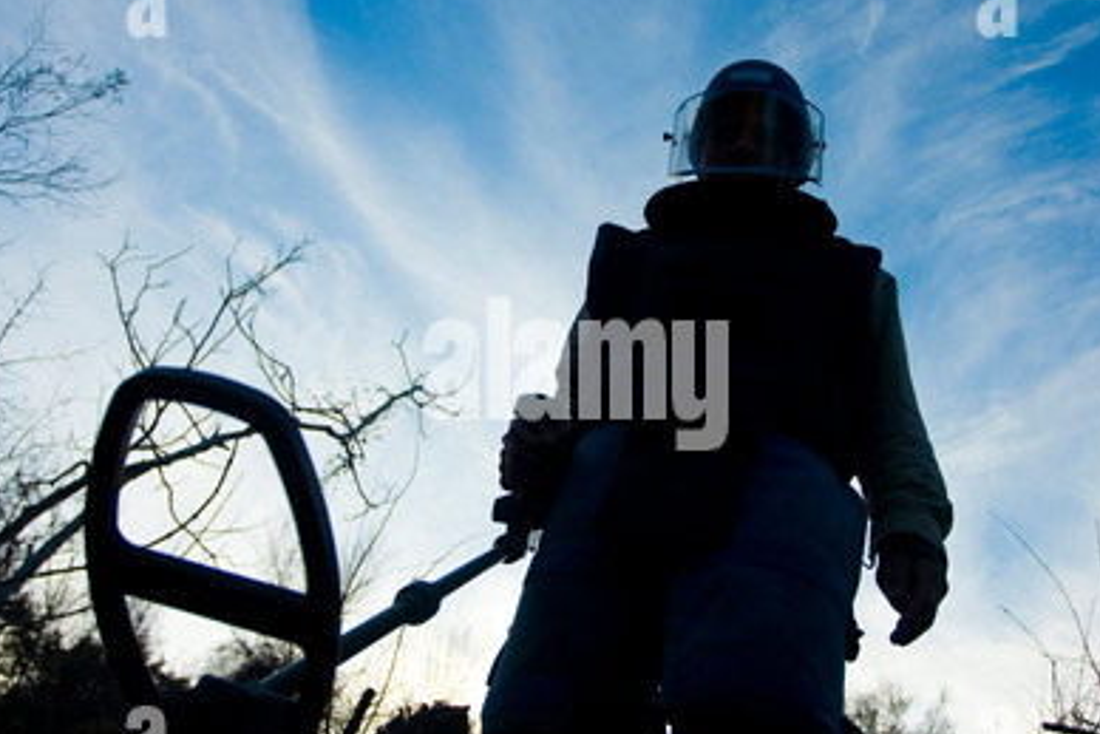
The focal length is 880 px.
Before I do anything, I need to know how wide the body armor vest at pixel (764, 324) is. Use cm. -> Around 50.2 cm.
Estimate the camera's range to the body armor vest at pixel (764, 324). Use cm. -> Around 141.3 cm.
